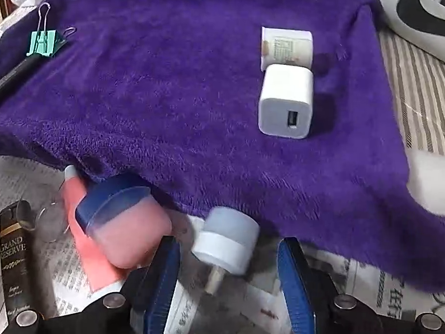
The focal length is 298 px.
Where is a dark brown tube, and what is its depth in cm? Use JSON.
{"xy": [12, 255], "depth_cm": 11.8}
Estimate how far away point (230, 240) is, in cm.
11.0
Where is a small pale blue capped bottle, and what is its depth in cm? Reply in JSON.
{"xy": [226, 238], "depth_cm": 11.0}
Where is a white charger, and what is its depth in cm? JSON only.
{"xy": [287, 101], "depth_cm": 13.7}
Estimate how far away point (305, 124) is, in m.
0.144
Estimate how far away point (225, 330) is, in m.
0.109
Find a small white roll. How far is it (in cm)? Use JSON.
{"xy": [287, 46], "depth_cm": 16.6}
